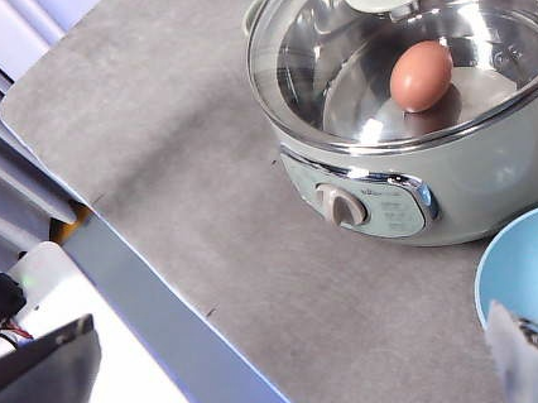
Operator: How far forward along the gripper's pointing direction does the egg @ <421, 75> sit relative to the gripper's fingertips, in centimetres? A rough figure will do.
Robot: 31 centimetres forward.
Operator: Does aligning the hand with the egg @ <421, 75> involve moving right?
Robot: Yes
